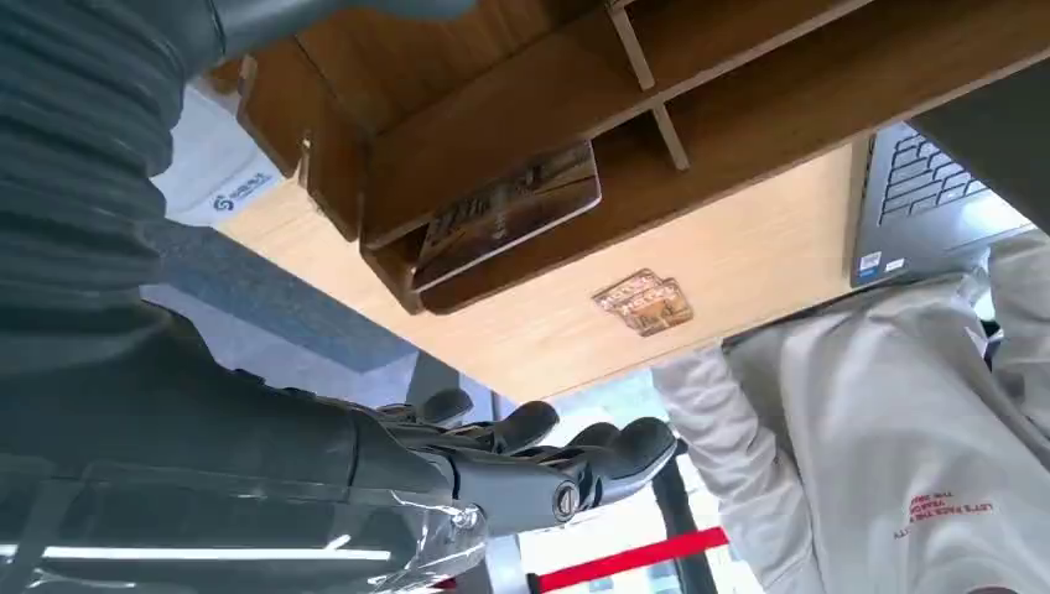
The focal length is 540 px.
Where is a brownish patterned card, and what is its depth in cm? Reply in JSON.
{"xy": [508, 210], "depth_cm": 14.5}
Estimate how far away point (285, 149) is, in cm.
16.1
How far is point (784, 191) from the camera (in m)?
0.385
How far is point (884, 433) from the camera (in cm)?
75.7
